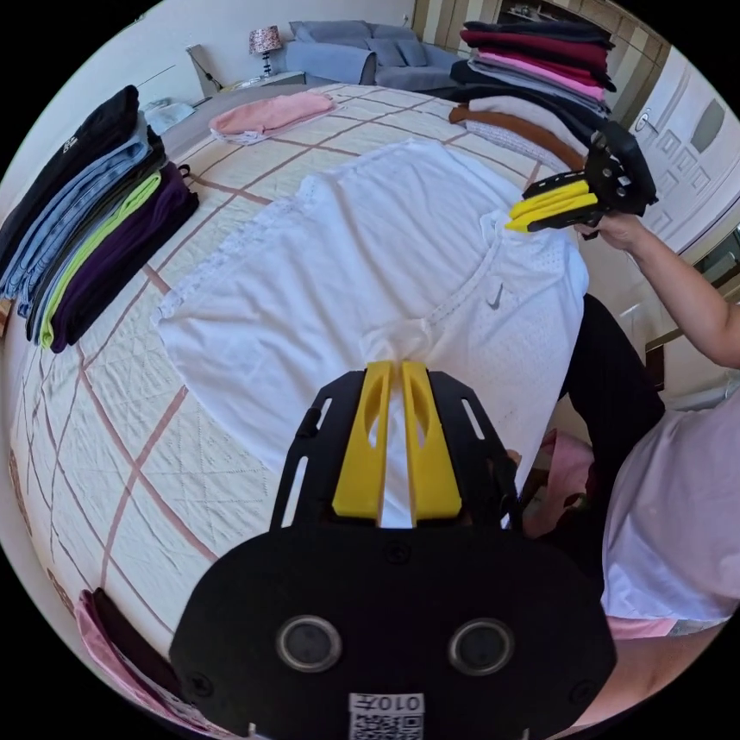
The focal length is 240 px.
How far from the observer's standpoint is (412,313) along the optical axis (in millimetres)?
227

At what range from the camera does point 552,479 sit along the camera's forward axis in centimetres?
47.6

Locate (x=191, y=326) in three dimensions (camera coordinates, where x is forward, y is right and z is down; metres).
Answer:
(0.228, -0.201, -0.048)

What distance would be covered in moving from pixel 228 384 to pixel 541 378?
31.8 cm

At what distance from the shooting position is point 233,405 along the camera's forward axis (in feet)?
0.668

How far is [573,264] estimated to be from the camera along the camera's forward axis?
26.2cm

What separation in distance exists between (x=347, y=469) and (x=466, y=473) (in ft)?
0.122

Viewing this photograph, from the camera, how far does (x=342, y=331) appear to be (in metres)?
0.223

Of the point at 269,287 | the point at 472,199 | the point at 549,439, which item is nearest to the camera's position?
the point at 269,287

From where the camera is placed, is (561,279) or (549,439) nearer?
(561,279)

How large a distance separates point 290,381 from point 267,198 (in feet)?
0.932

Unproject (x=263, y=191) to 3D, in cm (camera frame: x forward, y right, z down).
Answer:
(29.4, -16.9, -27.1)

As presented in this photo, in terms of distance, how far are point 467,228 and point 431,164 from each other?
18.0 cm

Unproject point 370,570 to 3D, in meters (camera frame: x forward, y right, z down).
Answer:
(0.043, -0.001, 0.045)

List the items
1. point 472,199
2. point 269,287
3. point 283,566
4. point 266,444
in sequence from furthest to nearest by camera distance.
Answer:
point 472,199 → point 269,287 → point 266,444 → point 283,566

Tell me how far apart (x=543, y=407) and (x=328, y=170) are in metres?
0.451

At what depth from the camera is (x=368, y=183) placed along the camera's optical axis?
29.4 centimetres

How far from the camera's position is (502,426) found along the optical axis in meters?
0.207

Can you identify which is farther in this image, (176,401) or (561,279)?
(561,279)

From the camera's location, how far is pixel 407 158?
32.2 cm

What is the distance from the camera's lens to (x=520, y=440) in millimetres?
206

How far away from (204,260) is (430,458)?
13.52 inches

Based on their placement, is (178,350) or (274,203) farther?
(274,203)
